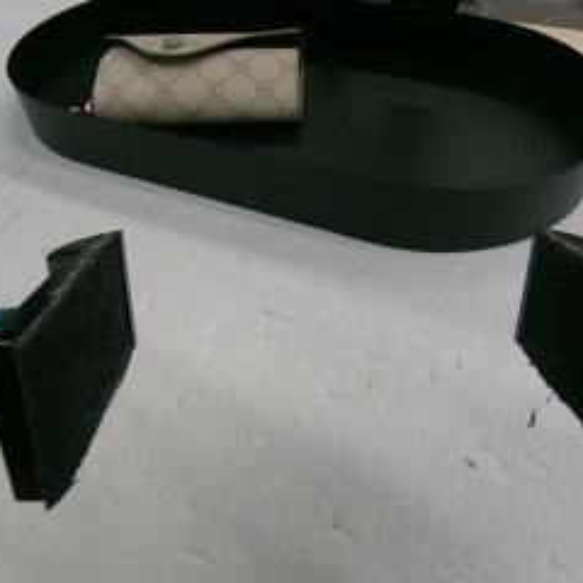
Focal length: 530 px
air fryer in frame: No.
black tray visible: Yes.
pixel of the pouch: (202,81)
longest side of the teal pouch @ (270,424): Can't see any teal pouch.
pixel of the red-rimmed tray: No red-rimmed tray visible.
